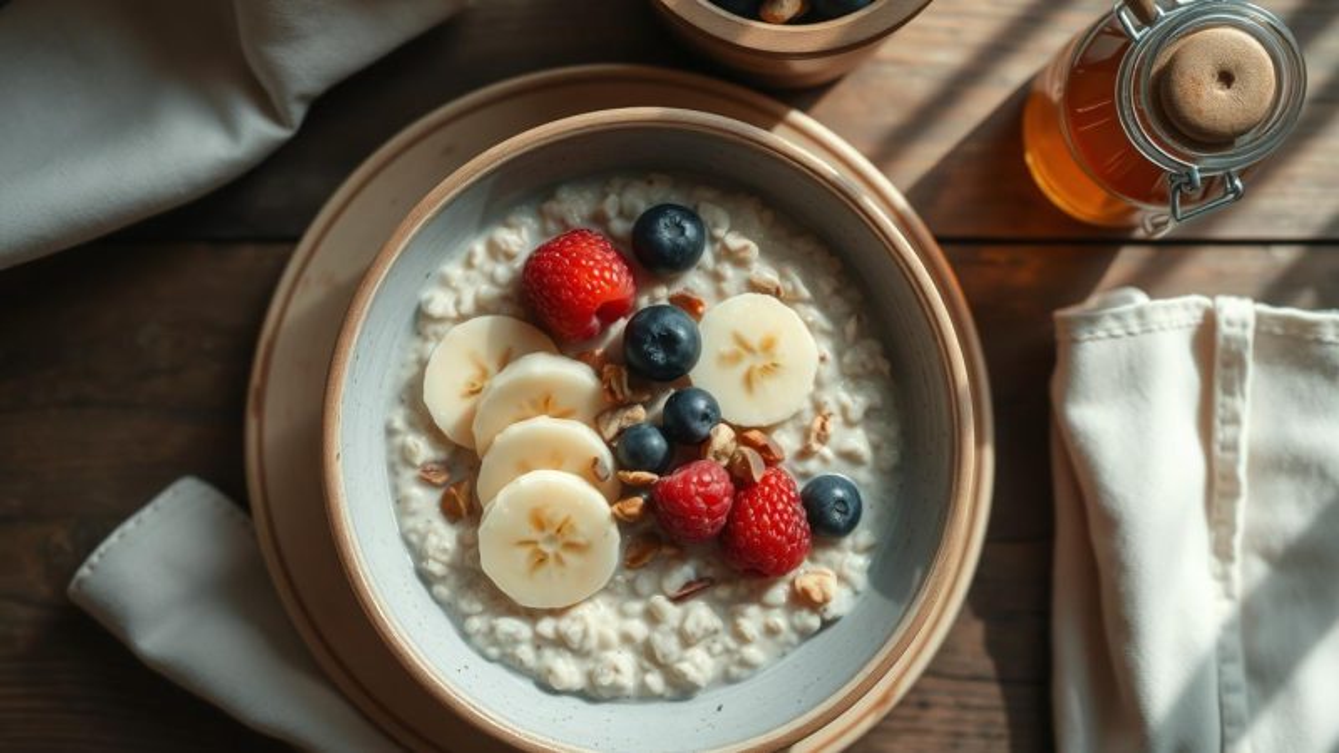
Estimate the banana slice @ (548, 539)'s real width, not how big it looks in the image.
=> 3.1 centimetres
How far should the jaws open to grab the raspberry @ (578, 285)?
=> 2.5 centimetres
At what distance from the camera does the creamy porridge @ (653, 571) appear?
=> 42.3 centimetres
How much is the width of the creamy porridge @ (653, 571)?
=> 12.0 centimetres
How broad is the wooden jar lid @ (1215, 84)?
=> 2.6 centimetres
